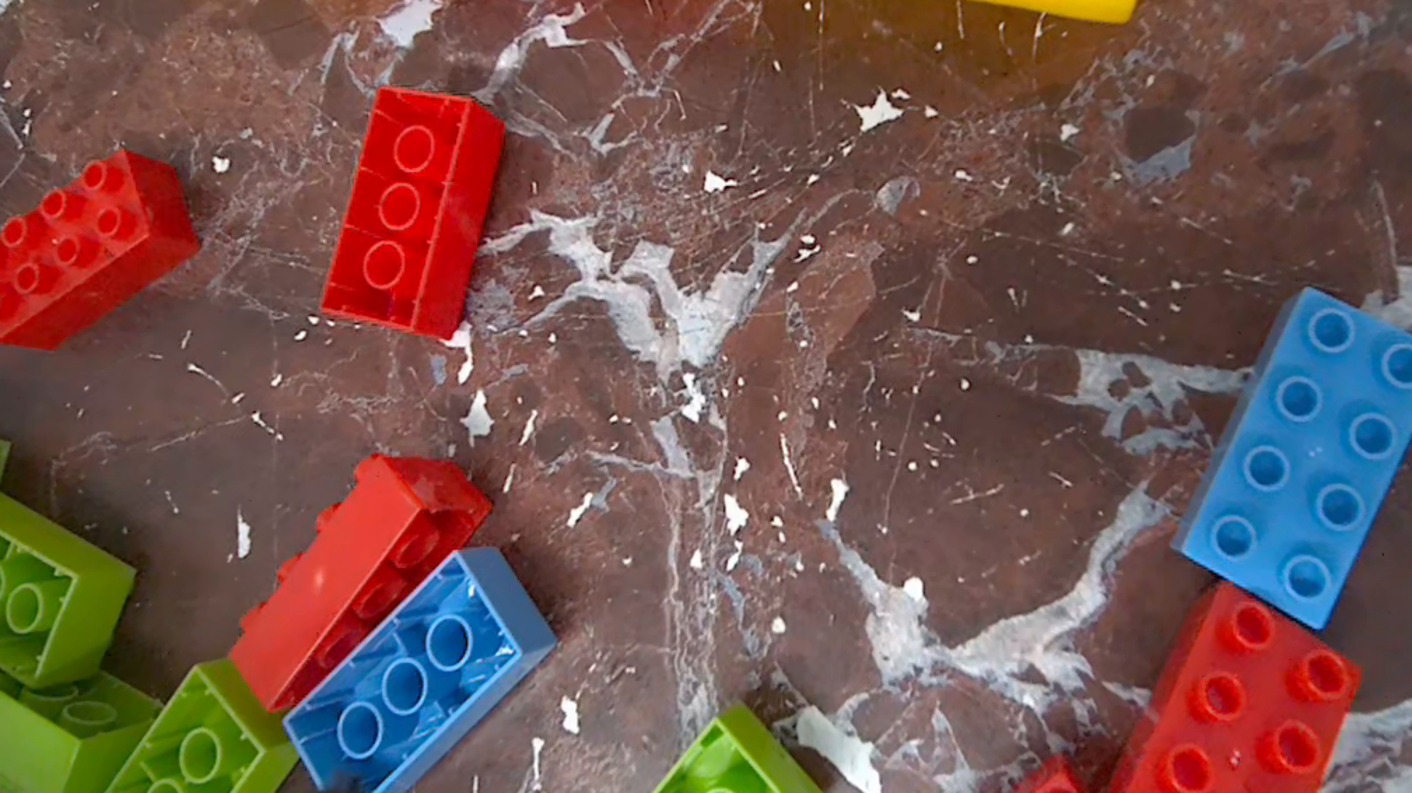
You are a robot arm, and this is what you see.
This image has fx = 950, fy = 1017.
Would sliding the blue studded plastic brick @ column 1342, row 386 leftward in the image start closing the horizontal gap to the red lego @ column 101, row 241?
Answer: yes
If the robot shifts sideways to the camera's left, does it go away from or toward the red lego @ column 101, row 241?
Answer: toward
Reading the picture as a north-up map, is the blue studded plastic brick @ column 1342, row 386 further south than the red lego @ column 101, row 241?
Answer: yes
